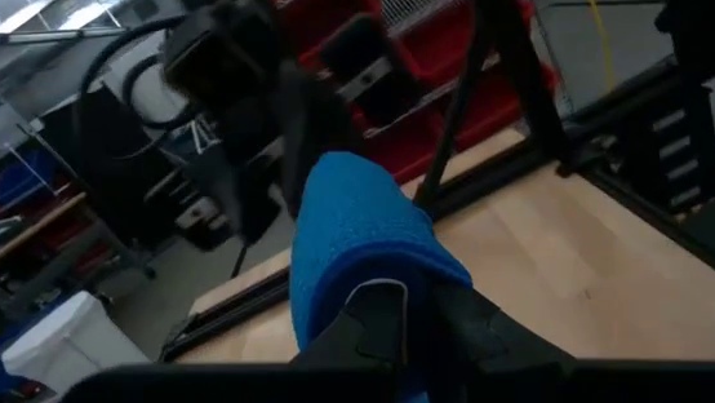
Input: please estimate depth for the bandage at x=352, y=215
Output: 0.10 m
Input: Between the point at x=511, y=124 and the point at x=90, y=23, what's closest to the camera?
Output: the point at x=511, y=124
Input: How far off is the point at x=611, y=317 from whoever took this picture?
Output: 0.36 m
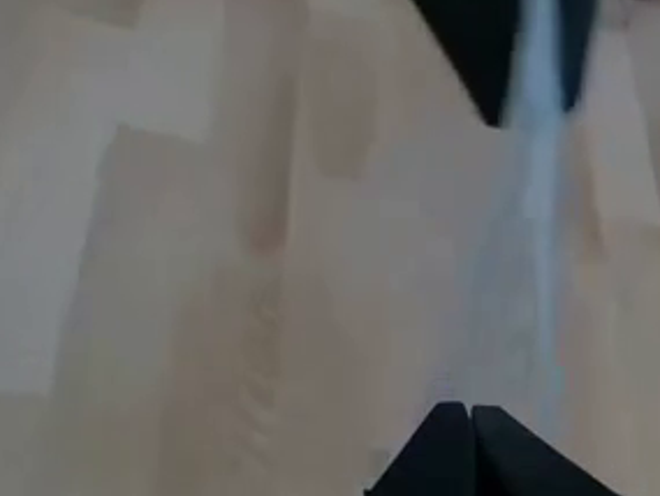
Input: please estimate depth for the point at x=114, y=397
Output: 0.30 m
Input: Between the point at x=33, y=49 and the point at x=536, y=457, what's closest to the camera?
Output: the point at x=536, y=457
Input: How far off is the point at x=26, y=12 from whoever took this picture?
Output: 0.39 m
